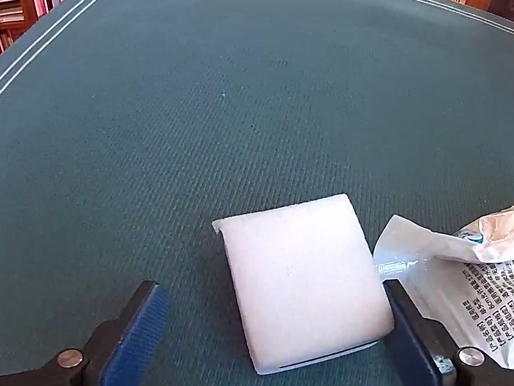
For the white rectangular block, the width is 1.7 in.
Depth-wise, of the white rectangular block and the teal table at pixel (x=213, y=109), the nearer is the white rectangular block.
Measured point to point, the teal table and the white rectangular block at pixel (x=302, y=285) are 4.6 in apart.
